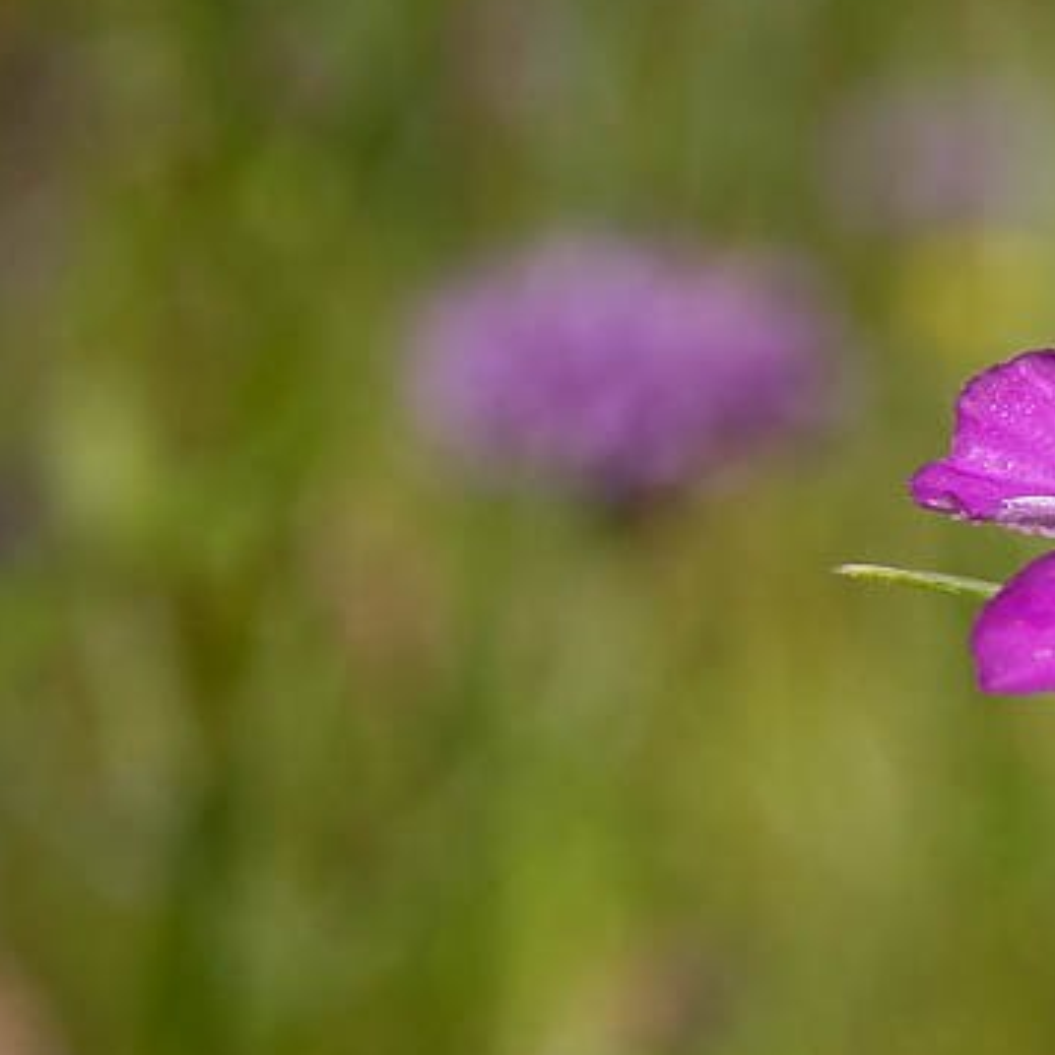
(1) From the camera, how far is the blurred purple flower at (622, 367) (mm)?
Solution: 375 millimeters
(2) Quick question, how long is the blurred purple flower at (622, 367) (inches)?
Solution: 1.3 inches
